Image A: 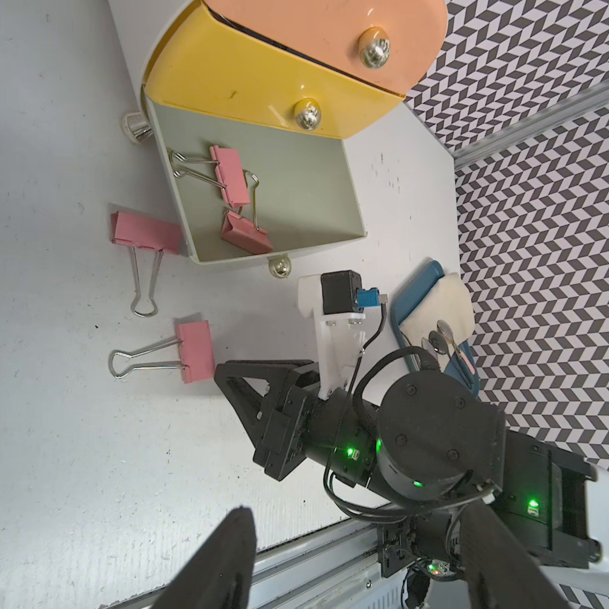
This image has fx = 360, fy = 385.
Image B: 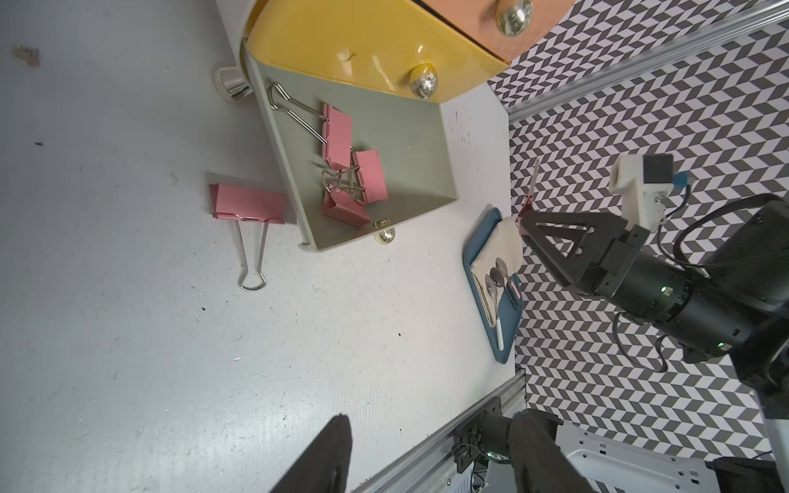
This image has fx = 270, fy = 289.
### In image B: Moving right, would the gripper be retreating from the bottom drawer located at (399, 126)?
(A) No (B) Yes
(B)

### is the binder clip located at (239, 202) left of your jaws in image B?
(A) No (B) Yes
(B)

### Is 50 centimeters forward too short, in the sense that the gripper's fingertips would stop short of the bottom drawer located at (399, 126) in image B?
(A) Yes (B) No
(B)

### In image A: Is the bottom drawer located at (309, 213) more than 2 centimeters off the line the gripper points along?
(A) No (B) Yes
(B)

